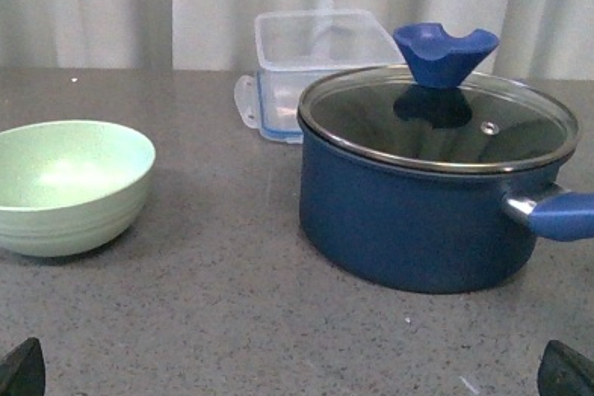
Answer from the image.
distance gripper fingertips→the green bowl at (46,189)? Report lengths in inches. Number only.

14.7

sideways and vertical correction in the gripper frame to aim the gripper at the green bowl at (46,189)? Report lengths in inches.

left 5.7, down 5.2

